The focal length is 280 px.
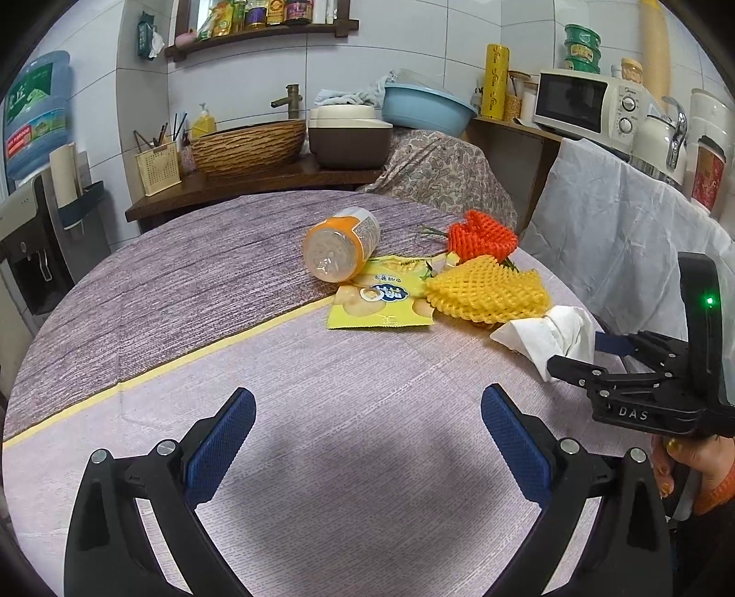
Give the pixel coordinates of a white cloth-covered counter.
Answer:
[620, 230]

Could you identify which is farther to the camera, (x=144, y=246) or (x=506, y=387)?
(x=144, y=246)

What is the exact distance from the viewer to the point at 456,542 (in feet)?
0.380

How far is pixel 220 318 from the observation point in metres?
0.247

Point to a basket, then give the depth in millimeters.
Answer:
(248,147), 624 millimeters

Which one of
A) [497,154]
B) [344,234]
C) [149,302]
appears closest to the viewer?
[344,234]

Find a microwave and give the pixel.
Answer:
(588,101)

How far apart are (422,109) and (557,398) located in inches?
33.44

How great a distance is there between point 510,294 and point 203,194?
0.772 metres

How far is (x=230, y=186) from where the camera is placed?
2.105 ft

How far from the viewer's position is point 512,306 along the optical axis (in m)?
0.200

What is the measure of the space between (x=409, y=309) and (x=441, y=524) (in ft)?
0.572

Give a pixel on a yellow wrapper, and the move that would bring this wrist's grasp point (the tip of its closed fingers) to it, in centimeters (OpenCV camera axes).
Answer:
[381,299], offset (1.2, -4.3, 12.1)

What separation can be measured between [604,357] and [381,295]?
25.3 centimetres

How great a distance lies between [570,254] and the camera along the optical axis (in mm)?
602

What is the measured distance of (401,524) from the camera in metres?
0.127

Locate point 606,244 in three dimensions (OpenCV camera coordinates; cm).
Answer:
(57.6, -15.3, 49.0)

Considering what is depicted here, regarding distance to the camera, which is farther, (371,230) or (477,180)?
(477,180)

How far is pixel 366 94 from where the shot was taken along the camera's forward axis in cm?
64.0

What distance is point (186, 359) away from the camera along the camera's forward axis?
8.10 inches

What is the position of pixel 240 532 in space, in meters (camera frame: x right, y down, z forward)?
(-0.075, 0.131, 0.113)
